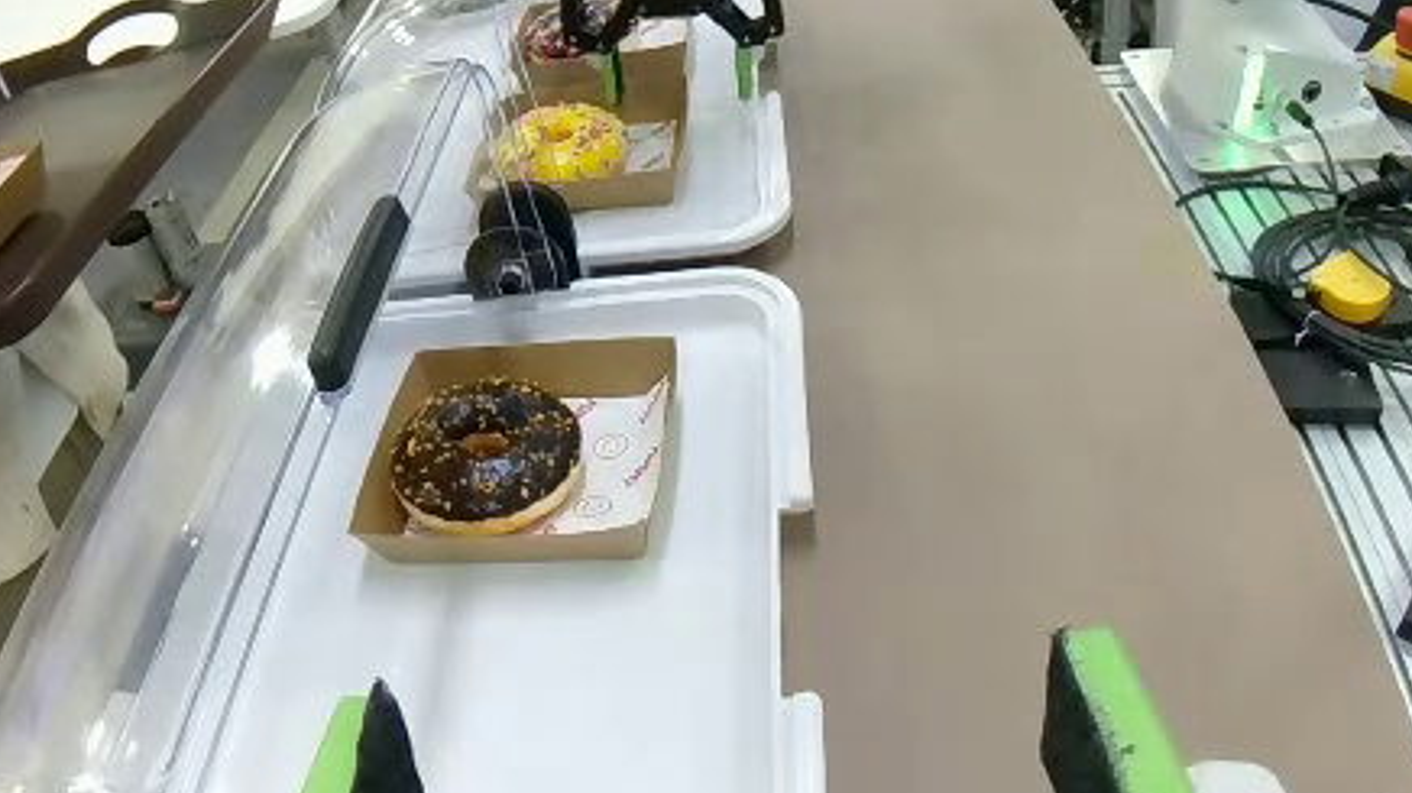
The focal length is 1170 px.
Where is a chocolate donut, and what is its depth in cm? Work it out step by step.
Pixel: (487, 454)
Edges: (393, 456), (581, 456)
Apparent size = 581 - 393 = 188 px
Physical size: about 9.2 cm
Depth = focal length * physical size / apparent size = 1170 * 9.2 / 188 = 57.3 cm
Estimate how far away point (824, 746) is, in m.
0.406
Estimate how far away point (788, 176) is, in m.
0.760
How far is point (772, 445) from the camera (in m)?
0.534
